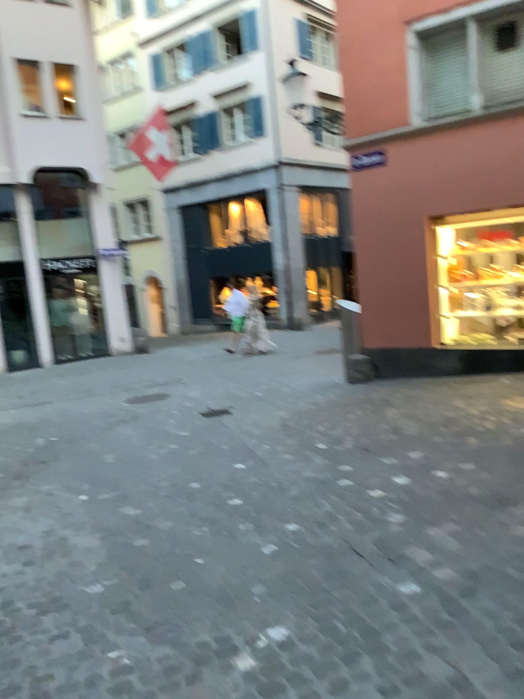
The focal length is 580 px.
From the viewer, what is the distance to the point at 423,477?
4.34m

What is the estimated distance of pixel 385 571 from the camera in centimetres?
297

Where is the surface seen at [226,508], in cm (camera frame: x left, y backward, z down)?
(24, -412, 118)

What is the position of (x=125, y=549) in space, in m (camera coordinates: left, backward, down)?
(0.83, -3.55, 1.27)

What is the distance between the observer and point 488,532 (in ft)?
10.8

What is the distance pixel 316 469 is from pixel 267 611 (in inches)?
86.3

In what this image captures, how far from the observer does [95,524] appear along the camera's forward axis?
13.1ft

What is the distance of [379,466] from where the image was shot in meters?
4.72

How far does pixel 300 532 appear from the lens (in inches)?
141

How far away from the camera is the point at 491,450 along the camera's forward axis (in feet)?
15.7

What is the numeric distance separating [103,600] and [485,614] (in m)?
1.81

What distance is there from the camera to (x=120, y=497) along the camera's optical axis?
455 centimetres

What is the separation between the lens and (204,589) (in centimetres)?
294

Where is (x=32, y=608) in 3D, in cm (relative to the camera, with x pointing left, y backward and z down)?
(114, -290, 134)

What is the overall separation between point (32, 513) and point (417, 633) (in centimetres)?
309
